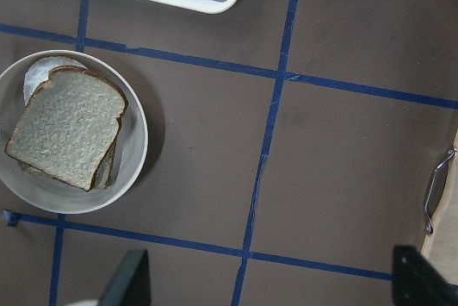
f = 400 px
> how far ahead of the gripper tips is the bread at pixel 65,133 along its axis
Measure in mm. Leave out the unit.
300
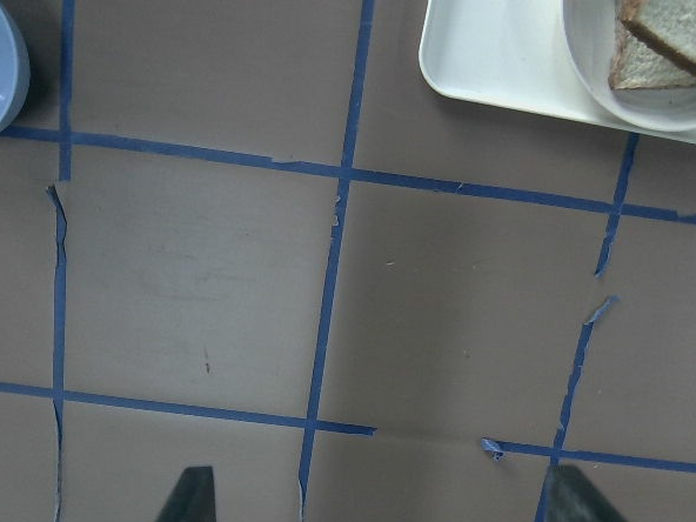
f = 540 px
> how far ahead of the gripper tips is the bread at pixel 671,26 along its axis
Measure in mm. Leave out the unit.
266
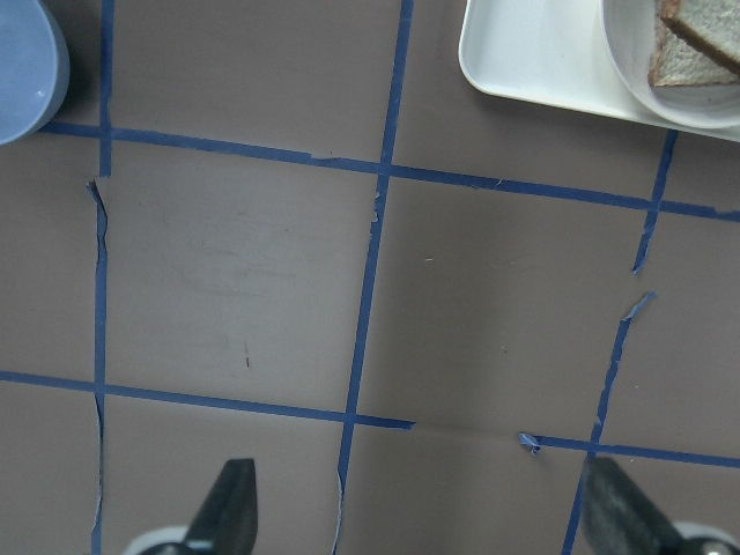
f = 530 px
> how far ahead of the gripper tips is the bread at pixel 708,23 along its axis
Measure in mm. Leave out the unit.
258
